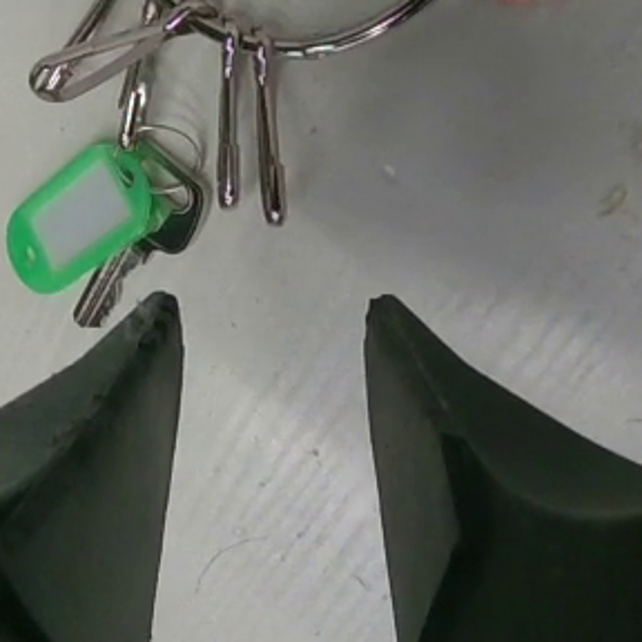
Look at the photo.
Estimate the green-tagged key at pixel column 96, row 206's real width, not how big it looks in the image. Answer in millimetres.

approx. 22 mm

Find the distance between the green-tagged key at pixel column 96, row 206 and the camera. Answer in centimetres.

approx. 19.5 cm

